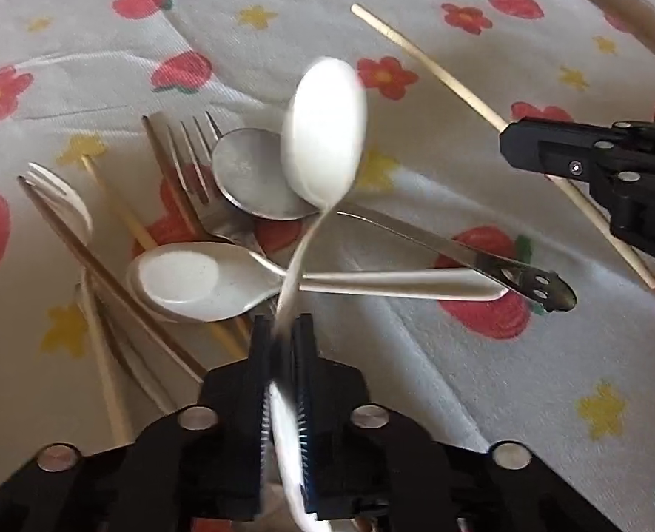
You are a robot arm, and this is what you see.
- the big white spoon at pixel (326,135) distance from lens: 166 millimeters
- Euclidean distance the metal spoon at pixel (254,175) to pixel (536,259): 130 millimeters
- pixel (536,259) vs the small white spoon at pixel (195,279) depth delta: 32 millimeters
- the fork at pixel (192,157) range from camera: 202 millimeters
